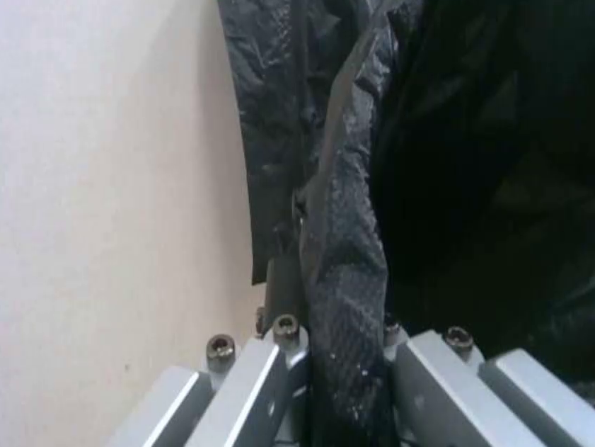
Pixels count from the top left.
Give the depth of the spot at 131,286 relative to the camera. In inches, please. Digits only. 13.0
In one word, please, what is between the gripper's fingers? Plastic
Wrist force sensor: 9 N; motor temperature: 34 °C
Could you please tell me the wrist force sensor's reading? It reads 9 N.
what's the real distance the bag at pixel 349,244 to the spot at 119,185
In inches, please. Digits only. 10.6
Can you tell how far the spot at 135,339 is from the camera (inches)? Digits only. 13.6
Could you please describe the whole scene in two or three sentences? A robot gripper with silver-grey fingers and visible bolts reaches in from the bottom of the view. A crumpled, shiny black plastic sheet or bag runs between the fingers and spreads across the upper and right parts of the photo. On the left is a plain, pale surface.
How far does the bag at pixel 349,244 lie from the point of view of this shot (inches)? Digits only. 4.0
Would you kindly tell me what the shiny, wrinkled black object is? It looks like a black plastic bag.
